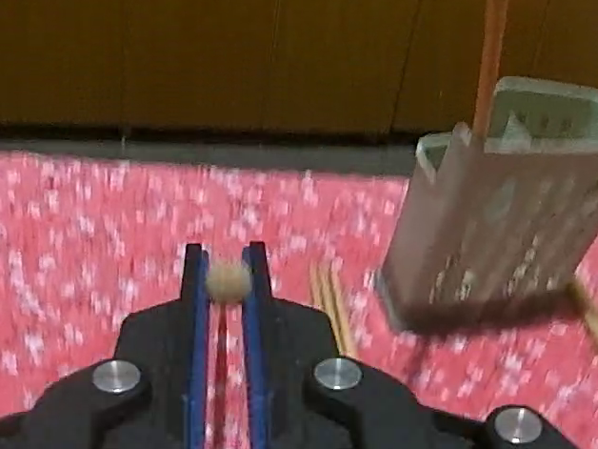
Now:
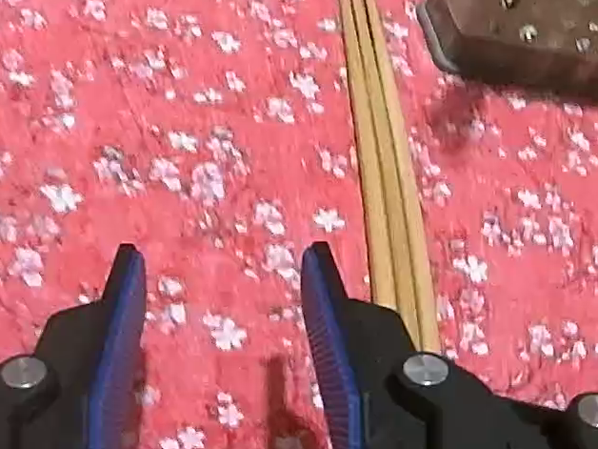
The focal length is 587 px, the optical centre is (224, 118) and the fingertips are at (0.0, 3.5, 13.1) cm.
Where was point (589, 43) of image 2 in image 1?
[516, 285]
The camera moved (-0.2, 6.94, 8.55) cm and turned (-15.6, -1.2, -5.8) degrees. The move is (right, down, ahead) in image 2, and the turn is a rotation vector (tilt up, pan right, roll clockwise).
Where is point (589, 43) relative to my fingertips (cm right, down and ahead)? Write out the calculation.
Match in image 1: (516, 285)
Lens distortion: too large to triangulate
Depth by eye ≈ 25.0 cm
Right of the camera ≈ 18.2 cm
Down from the camera ≈ -3.8 cm
Offset = (right, down, depth) - fingertips = (18.2, -3.8, 25.0) - (0.0, 3.5, 13.1) = (18.2, -7.3, 11.9) cm
Would closing now pinch that exact spot? no
